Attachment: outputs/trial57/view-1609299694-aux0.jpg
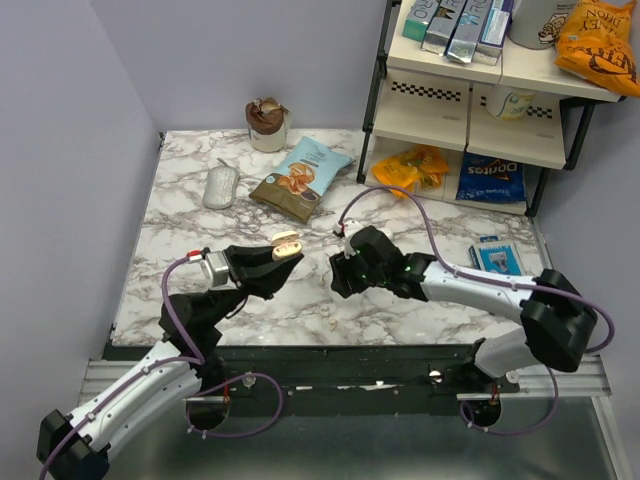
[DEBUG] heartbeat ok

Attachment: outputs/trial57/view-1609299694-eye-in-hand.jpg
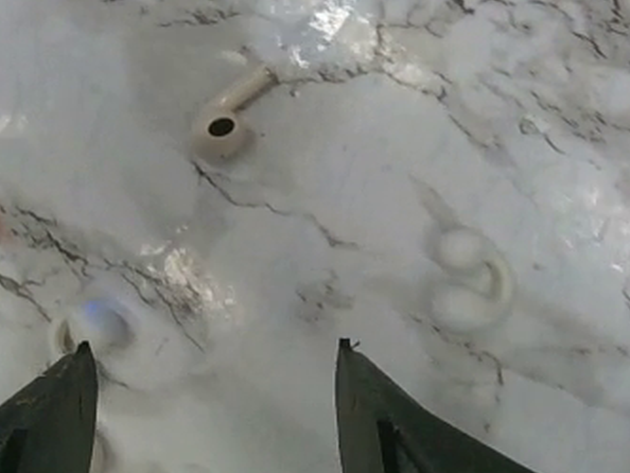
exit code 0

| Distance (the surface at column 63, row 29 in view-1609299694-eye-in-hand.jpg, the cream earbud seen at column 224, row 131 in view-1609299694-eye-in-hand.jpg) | 2.5 inches |
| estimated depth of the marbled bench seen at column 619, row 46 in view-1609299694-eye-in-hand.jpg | 8.0 inches |
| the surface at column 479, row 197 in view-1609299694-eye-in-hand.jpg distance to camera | 8.3 inches |
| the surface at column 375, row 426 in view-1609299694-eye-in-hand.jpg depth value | 4.3 inches |
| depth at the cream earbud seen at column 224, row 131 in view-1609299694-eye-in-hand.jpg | 8.2 inches |
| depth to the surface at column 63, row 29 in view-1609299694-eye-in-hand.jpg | 8.8 inches |
